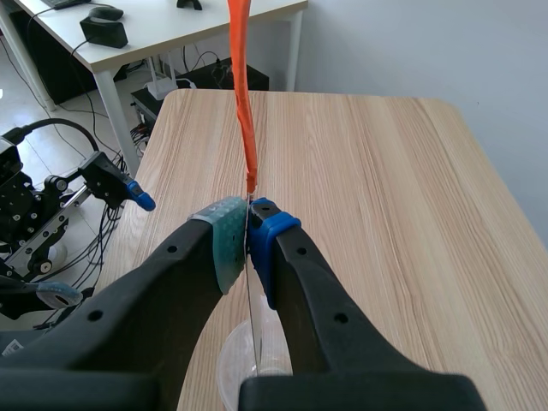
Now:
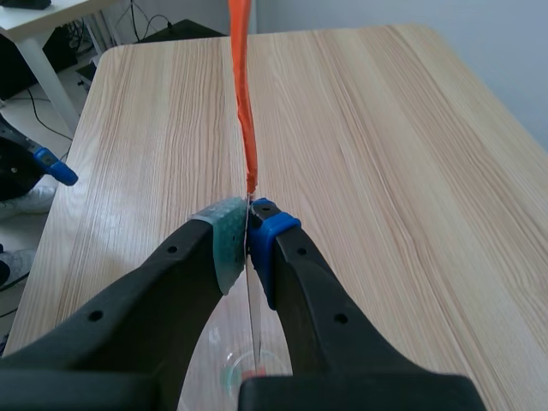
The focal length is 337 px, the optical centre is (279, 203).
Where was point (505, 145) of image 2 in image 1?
[501, 222]
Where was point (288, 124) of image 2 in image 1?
[318, 179]
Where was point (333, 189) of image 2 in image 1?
[349, 242]
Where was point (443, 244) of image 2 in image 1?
[436, 302]
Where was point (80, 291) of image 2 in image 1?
hidden
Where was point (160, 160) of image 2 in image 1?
[208, 197]
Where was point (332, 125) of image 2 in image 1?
[355, 185]
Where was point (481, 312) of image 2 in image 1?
[459, 365]
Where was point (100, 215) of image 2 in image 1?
[157, 236]
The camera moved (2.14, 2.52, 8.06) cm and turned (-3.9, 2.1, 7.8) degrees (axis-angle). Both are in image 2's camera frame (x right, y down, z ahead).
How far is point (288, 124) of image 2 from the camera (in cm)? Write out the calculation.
Same point in image 1: (318, 179)
Lens distortion: small
Corrected for the turn = (318, 179) rotated by (3.9, -2.1, -7.8) degrees = (301, 152)
Parallax in y = 152 - 124 = 28 px
Pixels from centre = 152 - 203 = -51 px
Depth = (focal length * move down - pixels from centre * move ahead) / parallax = (337 * 2.52 - (-51) * 8.06) / 28 = (849.24 - (-411.06)) / 28 = 1260.3 / 28 = 45.0 cm
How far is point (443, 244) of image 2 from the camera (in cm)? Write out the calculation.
Same point in image 1: (436, 302)
Lens distortion: small
Corrected for the turn = (436, 302) rotated by (3.9, -2.1, -7.8) degrees = (429, 256)
Parallax in x = 429 - 443 = -14 px
Pixels from centre = 429 - 279 = 150 px
Depth = (focal length * move right - pixels from centre * move ahead) / parallax = (337 * 2.14 - 150 * 8.06) / (-14) = (721.18 - 1209) / (-14) = -487.82 / (-14) = 34.8 cm
